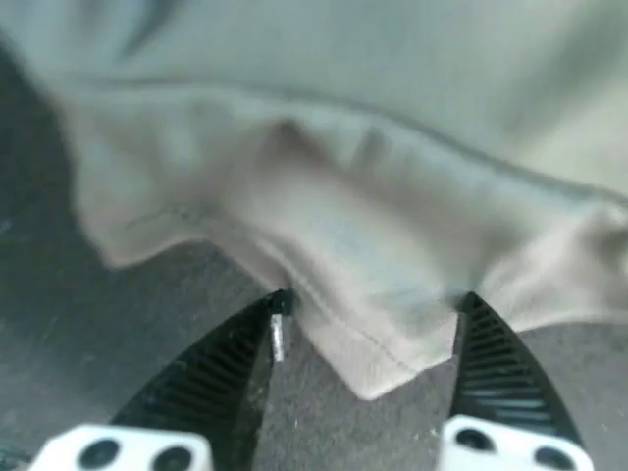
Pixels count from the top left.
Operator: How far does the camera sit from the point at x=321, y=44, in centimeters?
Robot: 9.9 cm
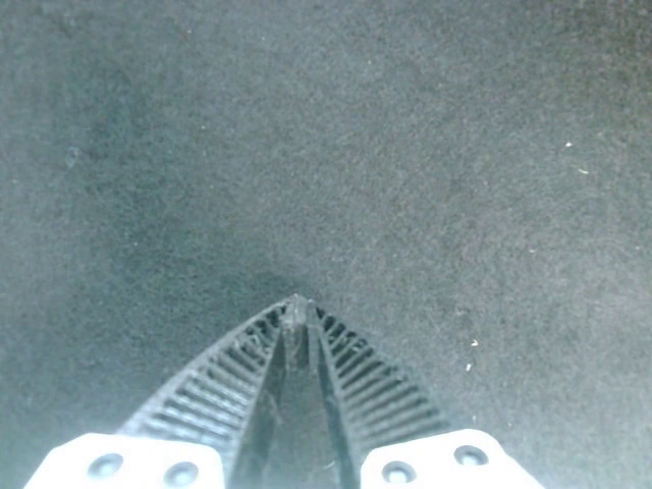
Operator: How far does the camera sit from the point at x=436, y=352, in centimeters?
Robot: 14.5 cm
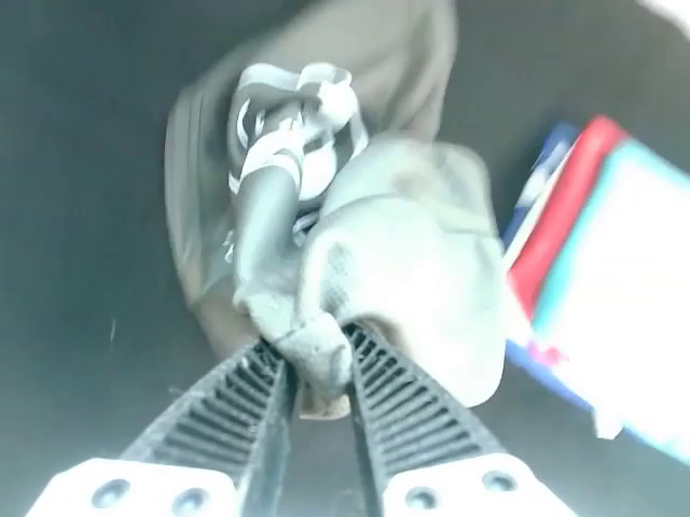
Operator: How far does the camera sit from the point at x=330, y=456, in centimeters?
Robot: 30.9 cm
